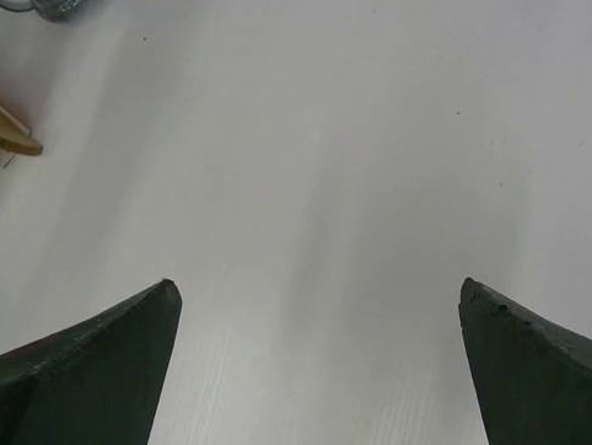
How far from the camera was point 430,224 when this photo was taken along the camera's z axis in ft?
1.142

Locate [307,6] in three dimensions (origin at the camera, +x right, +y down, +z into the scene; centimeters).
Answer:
(1.1, -20.3, 45.3)

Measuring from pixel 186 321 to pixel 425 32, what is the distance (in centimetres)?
31.4

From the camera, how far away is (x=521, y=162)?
1.095ft

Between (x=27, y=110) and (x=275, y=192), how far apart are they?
13.97 inches

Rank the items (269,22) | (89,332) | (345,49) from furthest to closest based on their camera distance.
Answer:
(269,22) → (345,49) → (89,332)

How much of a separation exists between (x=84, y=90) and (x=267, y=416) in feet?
1.333

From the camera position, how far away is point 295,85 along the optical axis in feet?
1.421

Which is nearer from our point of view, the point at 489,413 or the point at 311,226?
the point at 489,413

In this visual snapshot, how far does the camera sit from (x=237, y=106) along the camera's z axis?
17.84 inches

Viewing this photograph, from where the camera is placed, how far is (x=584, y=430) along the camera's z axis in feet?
0.247

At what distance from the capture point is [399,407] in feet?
1.055

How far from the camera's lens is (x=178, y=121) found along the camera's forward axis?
1.567 ft

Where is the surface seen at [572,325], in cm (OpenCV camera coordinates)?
(17.7, 6.5, 29.2)

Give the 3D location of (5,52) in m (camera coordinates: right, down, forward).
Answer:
(-0.365, -0.215, 0.631)

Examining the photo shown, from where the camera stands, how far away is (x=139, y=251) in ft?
1.481

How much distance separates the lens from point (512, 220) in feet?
1.067

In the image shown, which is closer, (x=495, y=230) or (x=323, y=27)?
(x=495, y=230)

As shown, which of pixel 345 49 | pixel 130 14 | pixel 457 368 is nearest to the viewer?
pixel 457 368

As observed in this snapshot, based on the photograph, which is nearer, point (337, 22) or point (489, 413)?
point (489, 413)

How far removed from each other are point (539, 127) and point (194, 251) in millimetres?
295

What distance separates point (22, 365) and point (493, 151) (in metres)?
0.331

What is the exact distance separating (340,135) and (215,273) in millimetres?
156
